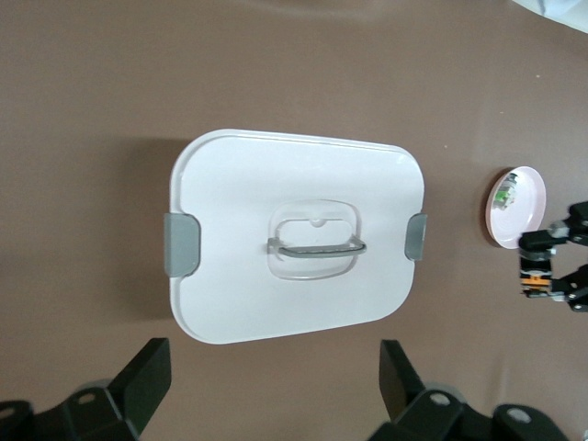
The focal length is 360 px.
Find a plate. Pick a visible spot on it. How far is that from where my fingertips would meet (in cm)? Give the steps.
Where the fingertips would meet: at (274, 359), depth ≈ 16.4 cm
Plate: at (515, 207), depth ≈ 76.2 cm
Ahead = object depth - fingertip depth = 76.2 - 16.4 = 59.8 cm
Right of the fingertips ≈ 48.2 cm
Down from the fingertips ≈ -10.0 cm
Straight-line distance = sqrt(ahead^2 + right^2 + down^2) = sqrt(59.8^2 + 48.2^2 + (-10.0)^2) = 77.5 cm
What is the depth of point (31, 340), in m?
0.45
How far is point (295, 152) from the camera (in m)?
0.39
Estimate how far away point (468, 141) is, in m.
0.69
